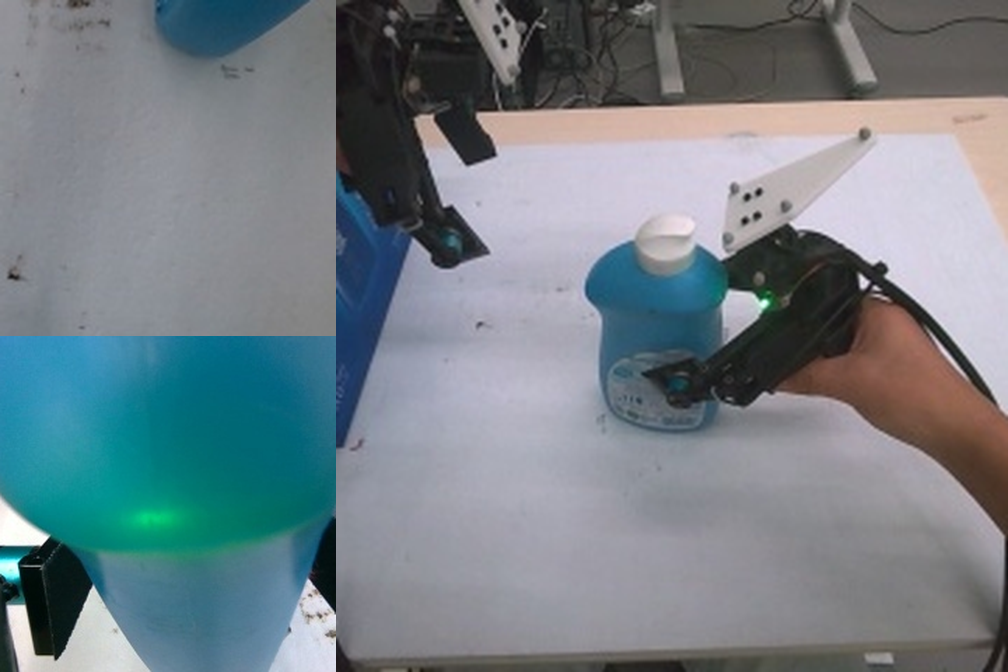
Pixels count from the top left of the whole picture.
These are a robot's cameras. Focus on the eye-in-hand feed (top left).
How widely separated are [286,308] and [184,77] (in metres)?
0.127

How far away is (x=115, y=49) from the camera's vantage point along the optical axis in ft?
0.829

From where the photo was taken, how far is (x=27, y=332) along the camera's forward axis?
0.806 ft

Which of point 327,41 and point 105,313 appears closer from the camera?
point 105,313

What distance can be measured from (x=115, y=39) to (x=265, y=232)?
0.120 meters

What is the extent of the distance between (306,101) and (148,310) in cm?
12.9

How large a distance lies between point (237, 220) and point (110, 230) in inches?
2.48

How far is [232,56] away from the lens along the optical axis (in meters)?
0.265

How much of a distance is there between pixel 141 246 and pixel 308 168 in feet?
0.300

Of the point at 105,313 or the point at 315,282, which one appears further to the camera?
the point at 315,282

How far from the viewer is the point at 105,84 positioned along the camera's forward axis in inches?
9.92

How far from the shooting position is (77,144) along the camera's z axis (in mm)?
250

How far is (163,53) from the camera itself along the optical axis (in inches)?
10.15

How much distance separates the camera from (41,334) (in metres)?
0.247

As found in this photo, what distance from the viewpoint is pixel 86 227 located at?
251mm

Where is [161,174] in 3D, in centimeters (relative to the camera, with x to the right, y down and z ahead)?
(-0.5, 0.4, 25.8)

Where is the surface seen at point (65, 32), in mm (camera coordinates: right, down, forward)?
(-50, -65, 248)

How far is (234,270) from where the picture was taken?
267mm

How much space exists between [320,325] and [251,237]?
0.059m

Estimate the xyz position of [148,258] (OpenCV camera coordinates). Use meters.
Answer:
(-0.010, 0.045, 0.258)
